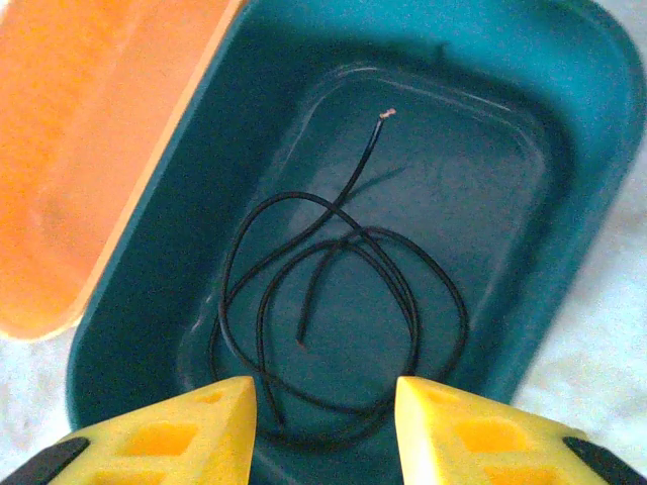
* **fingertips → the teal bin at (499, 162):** 14.7 cm
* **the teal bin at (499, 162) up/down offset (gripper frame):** up 2.7 cm
